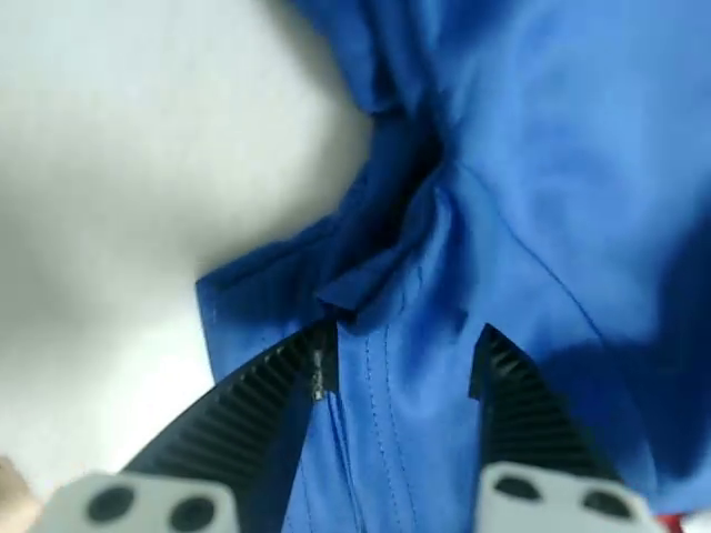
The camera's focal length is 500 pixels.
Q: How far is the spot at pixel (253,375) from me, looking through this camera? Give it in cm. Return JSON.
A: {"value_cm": 11}
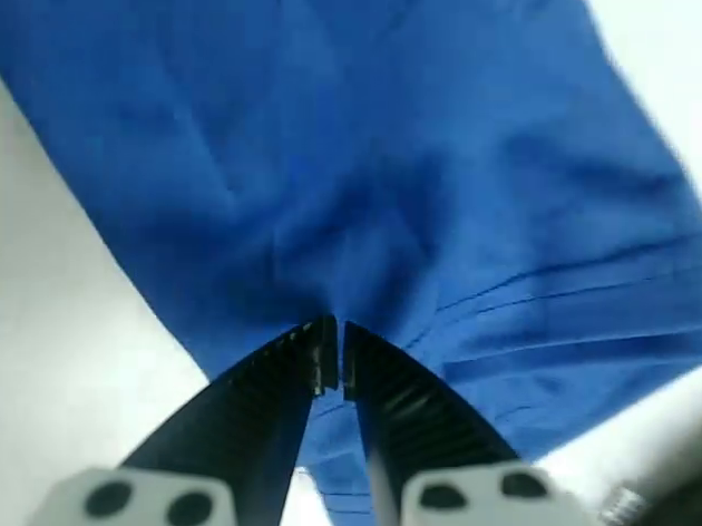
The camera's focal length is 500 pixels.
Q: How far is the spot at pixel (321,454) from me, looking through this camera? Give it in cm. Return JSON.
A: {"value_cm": 16}
